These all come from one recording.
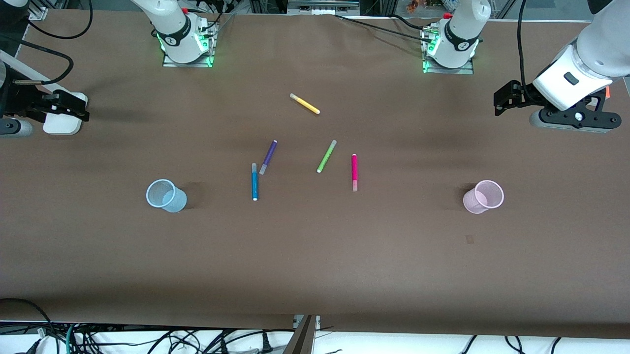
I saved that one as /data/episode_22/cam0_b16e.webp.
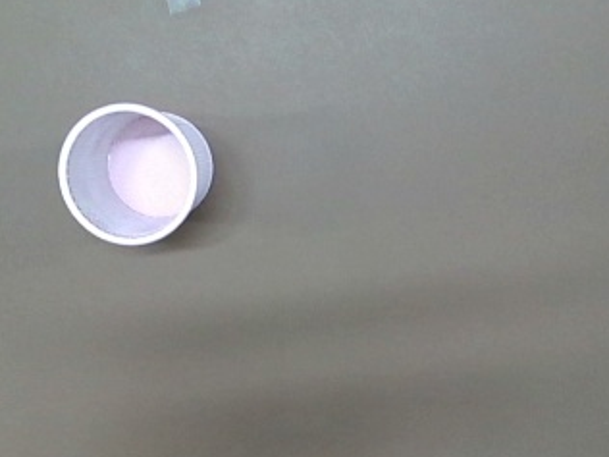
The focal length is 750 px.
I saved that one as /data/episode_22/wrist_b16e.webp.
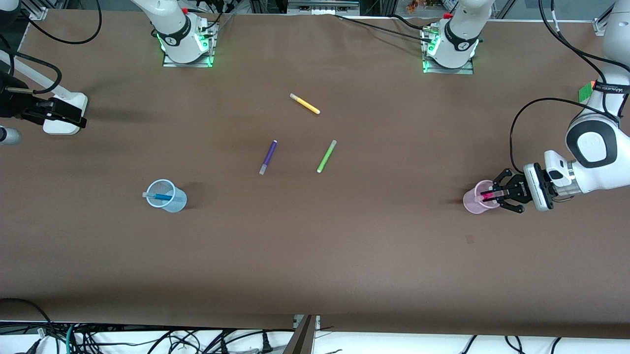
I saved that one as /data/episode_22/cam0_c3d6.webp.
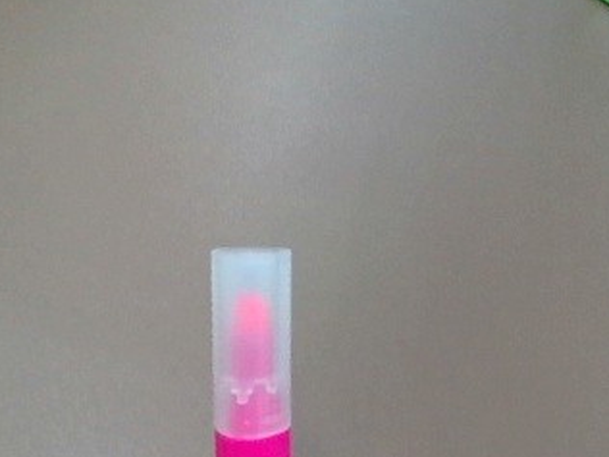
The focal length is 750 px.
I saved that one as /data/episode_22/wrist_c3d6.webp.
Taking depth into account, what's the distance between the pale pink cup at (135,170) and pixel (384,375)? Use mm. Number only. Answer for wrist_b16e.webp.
252
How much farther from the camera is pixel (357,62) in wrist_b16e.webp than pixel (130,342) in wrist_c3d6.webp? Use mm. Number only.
258
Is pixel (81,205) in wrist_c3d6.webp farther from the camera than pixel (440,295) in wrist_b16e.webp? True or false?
False.
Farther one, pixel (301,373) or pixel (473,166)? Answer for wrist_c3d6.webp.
pixel (473,166)
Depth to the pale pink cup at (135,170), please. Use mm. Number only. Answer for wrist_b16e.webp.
572
